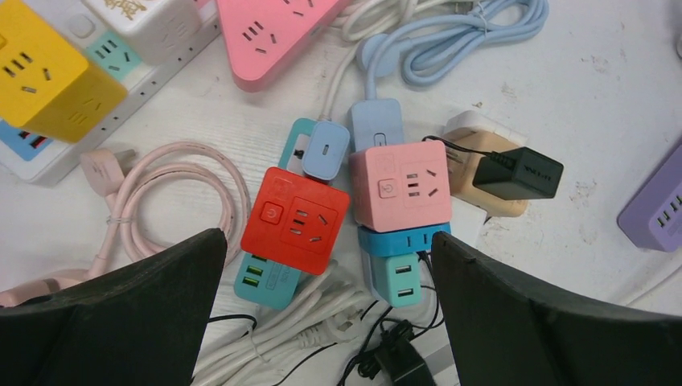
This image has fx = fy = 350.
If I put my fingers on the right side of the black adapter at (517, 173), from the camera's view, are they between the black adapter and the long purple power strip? yes
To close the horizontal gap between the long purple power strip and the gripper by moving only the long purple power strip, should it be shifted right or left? left
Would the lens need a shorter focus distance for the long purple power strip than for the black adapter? no
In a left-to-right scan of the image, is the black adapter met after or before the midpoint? after
